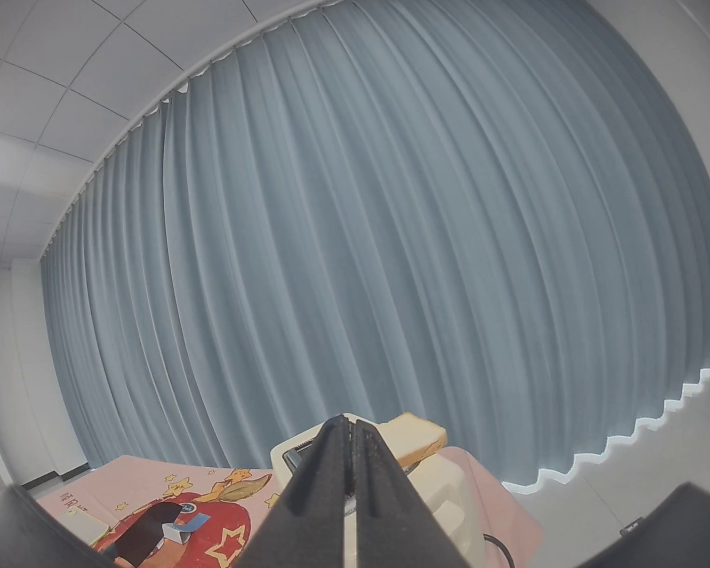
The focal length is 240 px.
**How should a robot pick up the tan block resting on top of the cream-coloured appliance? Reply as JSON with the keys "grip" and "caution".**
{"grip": "close the jaws gently on two opposite sides of the block", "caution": "lift it straight up without knocking the appliance"}

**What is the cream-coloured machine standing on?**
A table with a pink, cartoon-patterned cover

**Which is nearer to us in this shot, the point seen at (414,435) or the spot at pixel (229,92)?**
the point seen at (414,435)

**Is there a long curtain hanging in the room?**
Yes, there is.

